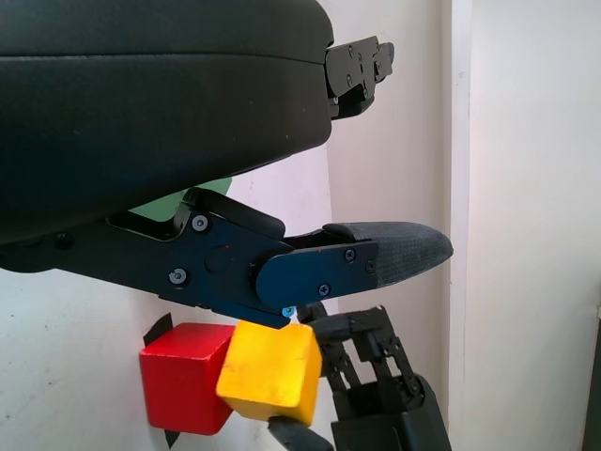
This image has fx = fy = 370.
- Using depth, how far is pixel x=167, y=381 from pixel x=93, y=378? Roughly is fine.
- roughly 4 centimeters
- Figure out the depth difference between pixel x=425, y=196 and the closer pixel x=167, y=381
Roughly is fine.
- Looks like 43 centimeters.
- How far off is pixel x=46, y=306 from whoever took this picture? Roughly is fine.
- The depth is 15 centimeters.
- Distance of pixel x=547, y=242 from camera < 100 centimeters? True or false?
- True.
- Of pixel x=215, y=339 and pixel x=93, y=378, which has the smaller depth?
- That's pixel x=93, y=378.
